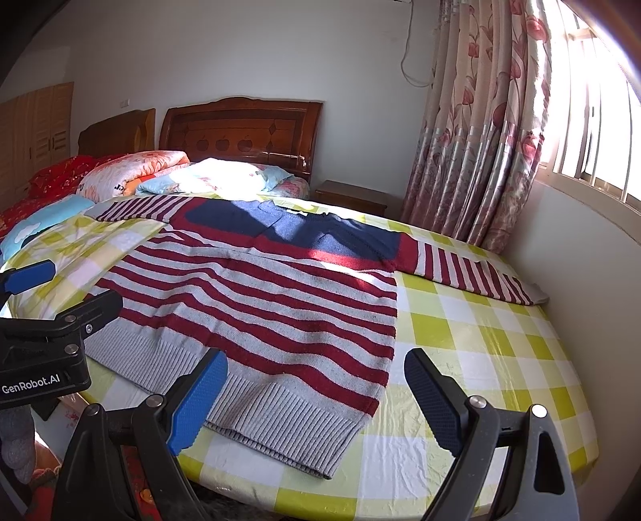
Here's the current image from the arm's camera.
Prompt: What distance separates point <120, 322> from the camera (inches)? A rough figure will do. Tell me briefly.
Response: From the lens, point <120, 322> is about 8 inches away.

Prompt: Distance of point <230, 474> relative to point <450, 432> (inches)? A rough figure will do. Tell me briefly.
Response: The straight-line distance between point <450, 432> and point <230, 474> is 6 inches.

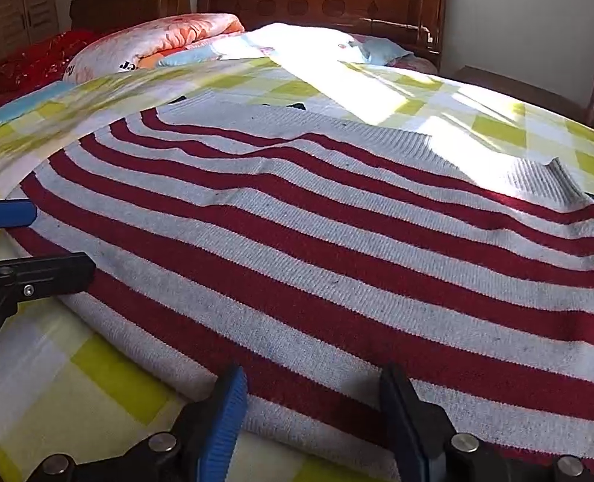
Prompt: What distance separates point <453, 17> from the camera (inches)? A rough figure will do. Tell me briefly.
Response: From the lens, point <453, 17> is about 54 inches away.

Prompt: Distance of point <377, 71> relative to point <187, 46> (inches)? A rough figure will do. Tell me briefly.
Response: The straight-line distance between point <187, 46> and point <377, 71> is 42 inches.

